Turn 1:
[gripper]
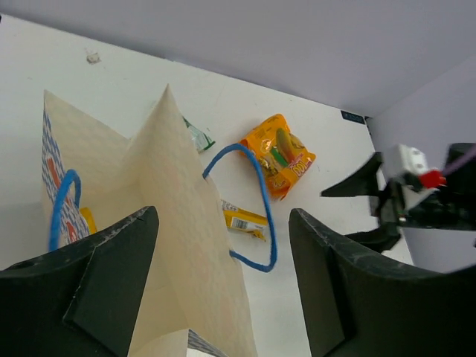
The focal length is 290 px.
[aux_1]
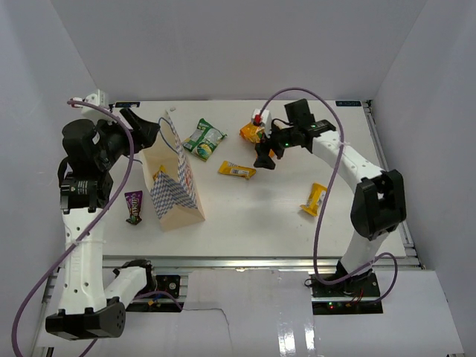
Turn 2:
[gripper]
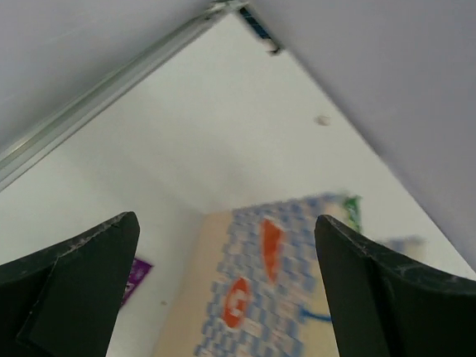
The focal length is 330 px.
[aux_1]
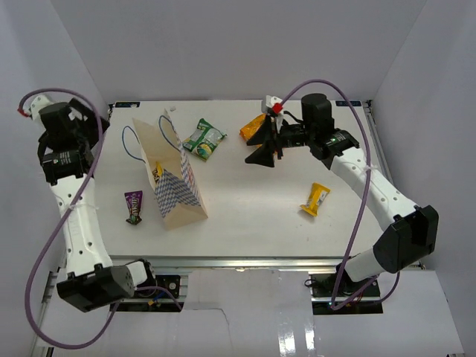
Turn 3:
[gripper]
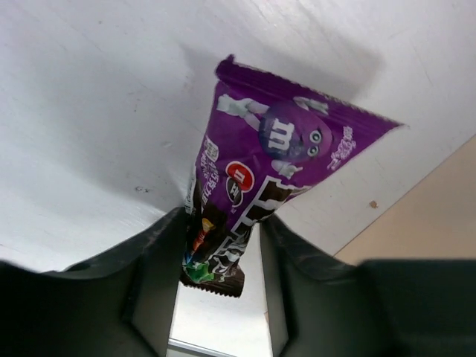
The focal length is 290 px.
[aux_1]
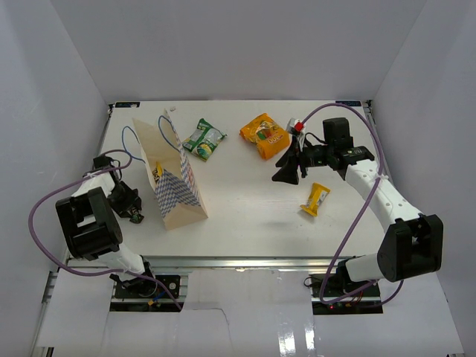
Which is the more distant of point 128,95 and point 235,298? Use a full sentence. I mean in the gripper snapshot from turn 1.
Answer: Of point 128,95 and point 235,298, the one with the larger depth is point 128,95.
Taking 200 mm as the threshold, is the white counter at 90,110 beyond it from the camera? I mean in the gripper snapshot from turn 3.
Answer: No.
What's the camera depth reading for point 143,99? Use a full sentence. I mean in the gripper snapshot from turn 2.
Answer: From the lens, point 143,99 is about 499 mm away.
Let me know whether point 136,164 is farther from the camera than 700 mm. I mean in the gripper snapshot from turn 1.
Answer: No.
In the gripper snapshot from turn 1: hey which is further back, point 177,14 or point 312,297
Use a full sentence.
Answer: Between point 312,297 and point 177,14, the one that lies farther from the camera is point 177,14.
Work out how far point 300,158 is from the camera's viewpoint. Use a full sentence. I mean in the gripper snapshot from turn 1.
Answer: The z-distance from the camera to point 300,158 is 654 mm.
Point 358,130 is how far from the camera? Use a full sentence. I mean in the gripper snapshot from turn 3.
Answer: The camera sees point 358,130 at a depth of 87 mm.
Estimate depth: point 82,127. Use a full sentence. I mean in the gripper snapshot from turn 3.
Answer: Seen from the camera, point 82,127 lies at a depth of 115 mm.
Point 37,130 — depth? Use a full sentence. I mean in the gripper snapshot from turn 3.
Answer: The depth of point 37,130 is 114 mm.
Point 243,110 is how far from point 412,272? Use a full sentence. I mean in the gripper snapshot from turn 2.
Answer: Point 412,272 and point 243,110 are 512 mm apart.
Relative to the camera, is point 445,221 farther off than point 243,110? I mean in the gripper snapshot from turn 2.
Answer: Yes.
